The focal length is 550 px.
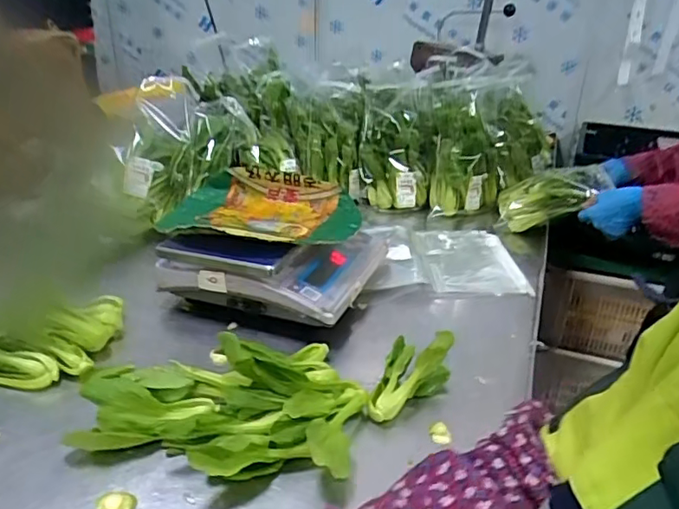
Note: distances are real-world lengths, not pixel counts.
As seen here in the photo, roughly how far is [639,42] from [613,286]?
0.982m

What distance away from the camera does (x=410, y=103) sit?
1.355 metres

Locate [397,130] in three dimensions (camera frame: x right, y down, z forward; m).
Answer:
(0.135, -0.292, 1.300)

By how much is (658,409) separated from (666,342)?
6.8 cm

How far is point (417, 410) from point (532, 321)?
28.1cm

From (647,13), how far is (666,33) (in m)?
0.103

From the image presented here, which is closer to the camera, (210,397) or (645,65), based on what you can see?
(210,397)

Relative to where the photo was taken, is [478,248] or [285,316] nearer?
[285,316]

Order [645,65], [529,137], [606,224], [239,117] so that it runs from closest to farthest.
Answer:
[606,224], [239,117], [529,137], [645,65]

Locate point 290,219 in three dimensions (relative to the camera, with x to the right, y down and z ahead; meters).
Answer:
(-0.083, -0.059, 0.937)

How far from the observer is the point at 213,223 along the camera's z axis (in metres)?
0.911

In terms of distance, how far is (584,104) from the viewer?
1.994 m

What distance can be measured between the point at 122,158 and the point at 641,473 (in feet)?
3.347

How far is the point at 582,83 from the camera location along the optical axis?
6.674 feet

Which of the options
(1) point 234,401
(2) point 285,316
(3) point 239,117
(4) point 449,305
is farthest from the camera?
(3) point 239,117

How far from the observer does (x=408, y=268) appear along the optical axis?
101.2cm

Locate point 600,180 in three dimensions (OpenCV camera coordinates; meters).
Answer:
(0.574, -0.163, 1.217)

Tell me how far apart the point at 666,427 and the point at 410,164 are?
1130 mm

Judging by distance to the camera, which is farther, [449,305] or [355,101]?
[355,101]

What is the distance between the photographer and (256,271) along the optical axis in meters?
0.803

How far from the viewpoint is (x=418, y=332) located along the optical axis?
0.862 m

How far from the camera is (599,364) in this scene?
5.747 feet

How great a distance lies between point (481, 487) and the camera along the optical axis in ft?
1.009
